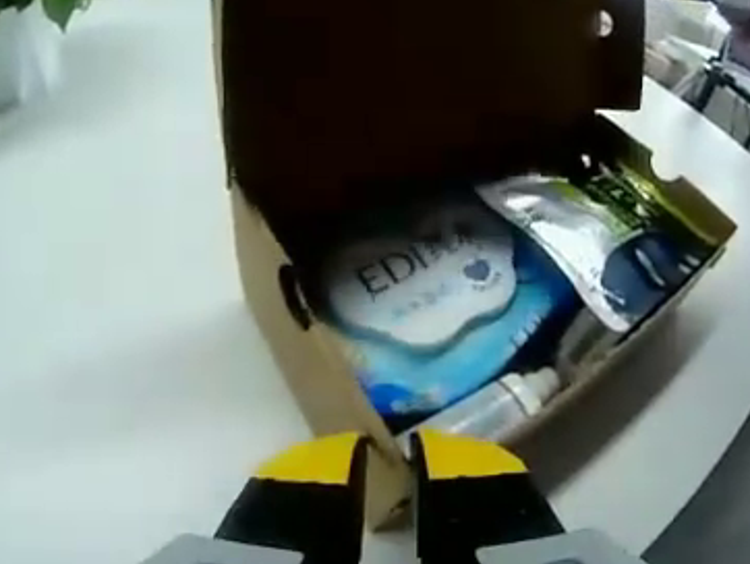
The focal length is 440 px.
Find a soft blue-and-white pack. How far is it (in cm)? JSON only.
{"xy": [438, 295], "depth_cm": 22.4}
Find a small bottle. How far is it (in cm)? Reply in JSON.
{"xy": [506, 403], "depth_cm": 19.4}
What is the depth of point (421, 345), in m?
0.208
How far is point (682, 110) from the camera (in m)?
0.724
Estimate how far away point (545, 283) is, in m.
0.234
